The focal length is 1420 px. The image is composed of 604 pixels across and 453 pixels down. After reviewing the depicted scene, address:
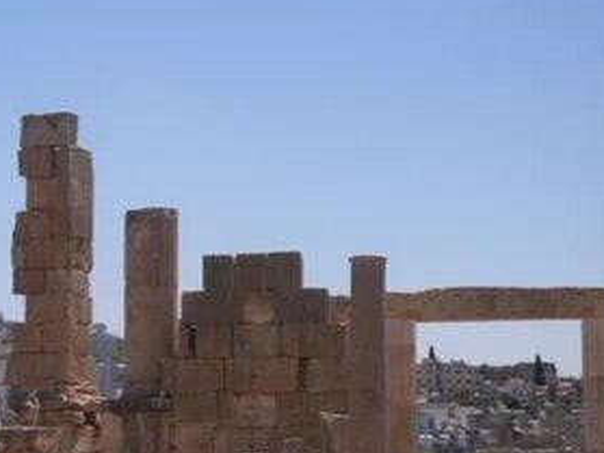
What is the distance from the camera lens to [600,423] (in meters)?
15.9

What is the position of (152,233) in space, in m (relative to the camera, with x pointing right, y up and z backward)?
(-1.89, -0.08, -17.92)

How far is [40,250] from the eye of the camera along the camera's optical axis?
823 inches

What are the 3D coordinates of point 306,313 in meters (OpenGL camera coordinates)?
(0.05, -1.04, -17.05)

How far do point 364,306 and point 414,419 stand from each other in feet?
10.5

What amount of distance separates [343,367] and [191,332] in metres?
1.89

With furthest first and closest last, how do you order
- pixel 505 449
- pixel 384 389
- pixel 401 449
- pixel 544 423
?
pixel 544 423 → pixel 505 449 → pixel 401 449 → pixel 384 389

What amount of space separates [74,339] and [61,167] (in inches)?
100

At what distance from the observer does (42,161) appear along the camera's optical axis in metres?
21.0

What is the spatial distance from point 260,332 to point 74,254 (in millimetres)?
4910

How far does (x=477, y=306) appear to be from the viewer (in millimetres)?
16375

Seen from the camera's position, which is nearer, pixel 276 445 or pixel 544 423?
pixel 276 445

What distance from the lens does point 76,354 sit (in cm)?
2096

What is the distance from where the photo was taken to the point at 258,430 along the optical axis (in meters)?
16.9

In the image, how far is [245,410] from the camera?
667 inches

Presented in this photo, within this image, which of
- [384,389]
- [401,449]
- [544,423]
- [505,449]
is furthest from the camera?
[544,423]

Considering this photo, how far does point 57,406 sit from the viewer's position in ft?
66.3

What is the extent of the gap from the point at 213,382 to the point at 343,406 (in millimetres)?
1582

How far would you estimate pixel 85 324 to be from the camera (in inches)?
838

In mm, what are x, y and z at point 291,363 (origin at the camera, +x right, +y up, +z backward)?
(-131, -1628, -16958)

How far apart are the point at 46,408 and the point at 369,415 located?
25.6 feet

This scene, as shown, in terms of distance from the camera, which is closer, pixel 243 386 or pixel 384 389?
pixel 384 389

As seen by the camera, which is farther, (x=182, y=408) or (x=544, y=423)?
(x=544, y=423)
